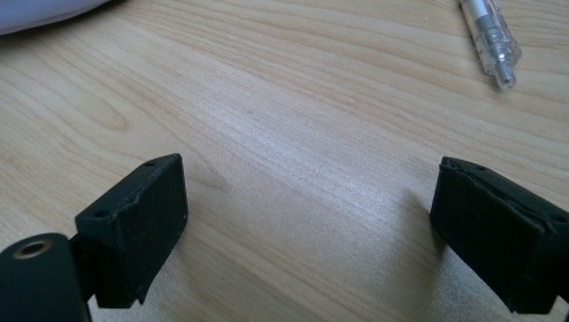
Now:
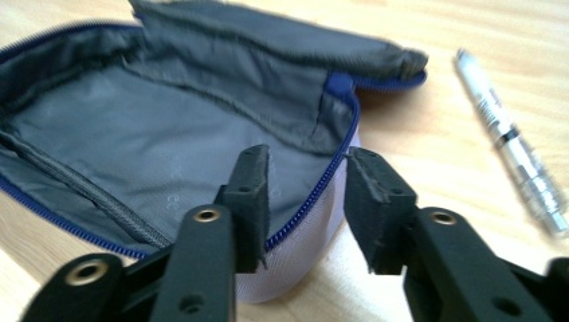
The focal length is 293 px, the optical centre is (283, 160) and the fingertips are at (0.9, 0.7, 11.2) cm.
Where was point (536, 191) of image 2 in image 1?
[490, 42]
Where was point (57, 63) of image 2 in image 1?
out of view
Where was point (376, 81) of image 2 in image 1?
out of view
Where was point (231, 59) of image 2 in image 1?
out of view
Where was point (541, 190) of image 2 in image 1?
[495, 40]
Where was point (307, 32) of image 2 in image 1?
out of view
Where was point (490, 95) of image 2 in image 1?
out of view
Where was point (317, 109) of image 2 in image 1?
out of view
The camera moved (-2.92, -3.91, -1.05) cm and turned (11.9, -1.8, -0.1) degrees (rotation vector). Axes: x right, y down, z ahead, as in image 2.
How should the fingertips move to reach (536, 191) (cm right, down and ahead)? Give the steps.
Same point in image 1: (490, 42)
Lens distortion: small
With the camera's turn undone = (490, 42) rotated by (-11.9, 1.8, 0.1) degrees = (491, 107)
Parallax in y = 107 - 191 = -84 px
Pixels from centre = 107 - 160 = -53 px
Depth = (focal length * move down - pixels from centre * move ahead) / parallax = (293 * (-3.91) - (-53) * (-1.05)) / (-84) = (-1145.63 - 55.65) / (-84) = -1201.28 / (-84) = 14.3 cm
Right of the camera = (x - centre x) * depth / focal length = (536 - 283) * 14.3 / 293 = 12.3 cm
Down from the camera = (y - centre y) * depth / focal length = (191 - 160) * 14.3 / 293 = 1.5 cm
From the fingertips = (right, down, depth) - fingertips = (12.3, 1.5, 14.3) - (0.9, 0.7, 11.2) = (11.4, 0.8, 3.1) cm
Between the fingers? no
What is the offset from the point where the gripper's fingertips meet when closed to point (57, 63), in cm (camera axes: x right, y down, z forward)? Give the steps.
Same point in image 1: out of view, so can't triangulate
Depth by eye ~ 20.3 cm
Right of the camera ~ -15.9 cm
Down from the camera ~ -6.8 cm
From the fingertips = (right, down, depth) - fingertips = (-15.9, -6.8, 20.3) - (0.9, 0.7, 11.2) = (-16.8, -7.5, 9.1) cm
Between the fingers? no
